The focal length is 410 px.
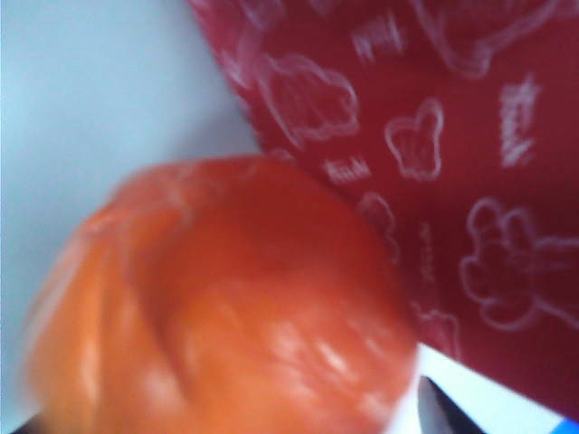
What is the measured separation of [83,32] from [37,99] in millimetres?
23

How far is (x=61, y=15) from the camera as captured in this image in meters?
0.12

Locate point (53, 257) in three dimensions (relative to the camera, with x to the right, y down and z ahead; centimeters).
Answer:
(-6.9, 1.1, 11.8)

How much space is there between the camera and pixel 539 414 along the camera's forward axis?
0.635 feet

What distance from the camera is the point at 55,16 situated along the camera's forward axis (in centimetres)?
11.5

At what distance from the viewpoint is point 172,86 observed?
0.418 feet

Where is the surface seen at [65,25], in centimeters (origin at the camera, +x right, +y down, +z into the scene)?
(-6.5, -5.4, 11.6)

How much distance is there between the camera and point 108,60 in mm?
120

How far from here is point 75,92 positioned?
117 millimetres

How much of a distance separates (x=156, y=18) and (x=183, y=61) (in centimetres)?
1.4

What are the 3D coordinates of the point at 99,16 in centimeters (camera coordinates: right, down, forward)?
(-5.7, -5.8, 11.9)

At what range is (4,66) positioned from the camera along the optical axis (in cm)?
11.0

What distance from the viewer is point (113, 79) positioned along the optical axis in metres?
0.12

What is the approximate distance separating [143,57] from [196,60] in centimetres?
1.6

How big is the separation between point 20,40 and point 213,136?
5.7 cm

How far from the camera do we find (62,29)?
0.12 metres
